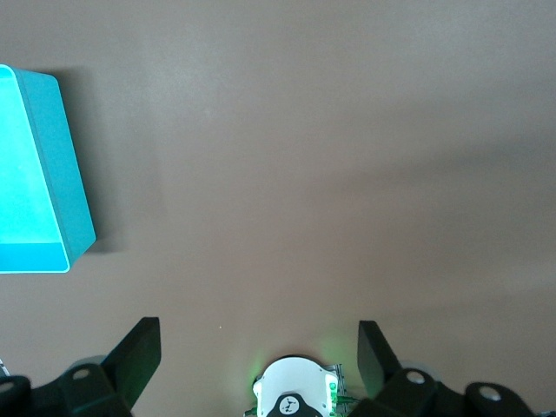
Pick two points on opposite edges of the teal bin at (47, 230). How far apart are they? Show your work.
True span: about 32.4 cm
Edges: (47, 75), (47, 272)
Span in the image = 272 - 75 = 197 px
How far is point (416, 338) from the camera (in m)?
0.699
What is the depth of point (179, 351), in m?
0.732
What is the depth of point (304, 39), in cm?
51.9
